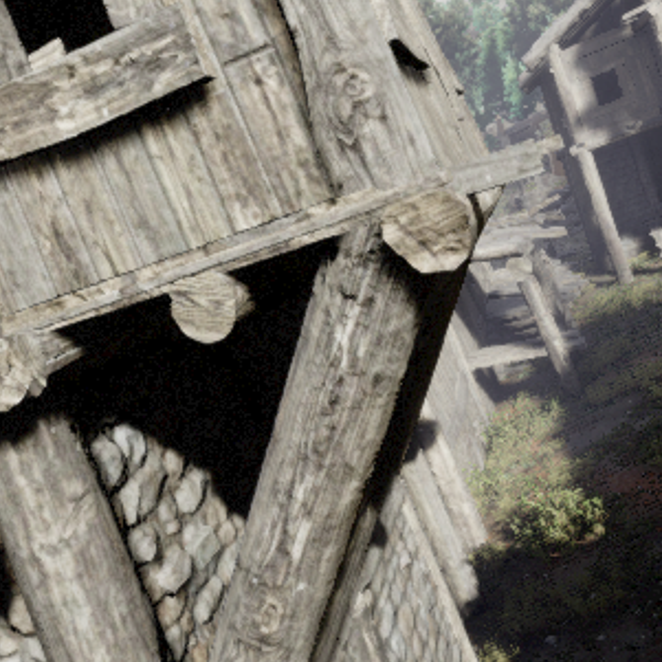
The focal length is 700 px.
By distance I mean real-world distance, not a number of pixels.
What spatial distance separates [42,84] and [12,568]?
235cm

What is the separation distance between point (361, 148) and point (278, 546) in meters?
1.71

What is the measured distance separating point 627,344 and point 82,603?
1658 cm

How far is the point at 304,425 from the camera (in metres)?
2.96

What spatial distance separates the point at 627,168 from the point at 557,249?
650cm

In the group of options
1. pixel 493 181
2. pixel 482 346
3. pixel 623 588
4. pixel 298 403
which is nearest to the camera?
pixel 493 181

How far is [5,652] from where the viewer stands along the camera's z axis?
3.58 meters

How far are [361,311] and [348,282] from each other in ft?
0.40

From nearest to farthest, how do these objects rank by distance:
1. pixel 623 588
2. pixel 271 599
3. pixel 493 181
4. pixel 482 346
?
1. pixel 493 181
2. pixel 271 599
3. pixel 623 588
4. pixel 482 346

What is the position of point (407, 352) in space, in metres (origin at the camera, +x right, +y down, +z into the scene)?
(0.29, 0.08, 2.89)

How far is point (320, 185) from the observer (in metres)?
2.80

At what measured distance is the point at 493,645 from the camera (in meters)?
10.1

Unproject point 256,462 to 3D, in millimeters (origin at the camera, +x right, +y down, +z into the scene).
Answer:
(-599, 987, 5440)

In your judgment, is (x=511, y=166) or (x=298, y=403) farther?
(x=298, y=403)

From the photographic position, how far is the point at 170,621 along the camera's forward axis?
12.9ft

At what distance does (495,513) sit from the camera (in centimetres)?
1345

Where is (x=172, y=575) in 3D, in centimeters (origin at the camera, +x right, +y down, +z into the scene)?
(-90, 134, 395)

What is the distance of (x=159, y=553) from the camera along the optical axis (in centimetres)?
402

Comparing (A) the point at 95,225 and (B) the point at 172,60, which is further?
(A) the point at 95,225

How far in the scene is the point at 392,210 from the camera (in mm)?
2521

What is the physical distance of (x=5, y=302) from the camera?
3.26 m

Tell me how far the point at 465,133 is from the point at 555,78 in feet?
60.9
